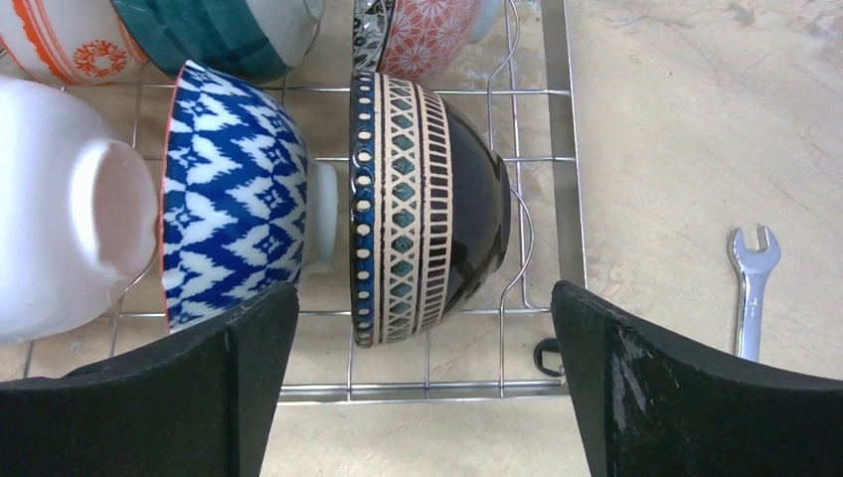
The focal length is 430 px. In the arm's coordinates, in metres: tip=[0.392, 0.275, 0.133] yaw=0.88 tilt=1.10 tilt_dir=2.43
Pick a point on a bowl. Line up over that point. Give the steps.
Bowl: at (428, 198)
Spot straight below the gripper: (424, 289)
Offset right in the picture ≈ 0.001 m
Offset up in the picture ≈ 0.027 m
Picture right, in the arm's axes = (cos(yaw), sin(yaw)) = (cos(0.88), sin(0.88)) = (0.637, 0.771)
Picture up, in the arm's axes = (-sin(yaw), cos(yaw)) = (-0.771, 0.637)
Move = offset right × picture right + offset up × picture up = 0.001 × (0.637, 0.771) + 0.027 × (-0.771, 0.637) = (-0.020, 0.018) m
Target = tip + move = (0.392, 0.275) + (-0.020, 0.018) = (0.372, 0.293) m
Distance to move = √((-0.020)² + 0.018²) = 0.027 m
Lined up before moving (within 0.02 m)? 0.027 ≥ 0.02, so no
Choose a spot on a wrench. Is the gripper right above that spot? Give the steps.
Wrench: at (754, 263)
Spot straight below the gripper: (424, 289)
Offset right in the picture ≈ 0.222 m
Offset up in the picture ≈ 0.029 m
Picture right, in the arm's axes = (cos(yaw), sin(yaw)) = (cos(0.88), sin(0.88)) = (0.637, 0.771)
Picture up, in the arm's axes = (-sin(yaw), cos(yaw)) = (-0.771, 0.637)
Move = offset right × picture right + offset up × picture up = 0.222 × (0.637, 0.771) + 0.029 × (-0.771, 0.637) = (0.119, 0.190) m
Target = tip + move = (0.392, 0.275) + (0.119, 0.190) = (0.511, 0.465) m
Distance to move = √(0.119² + 0.190²) = 0.224 m
Lined up (within 0.02 m)? 0.224 ≥ 0.02, so no
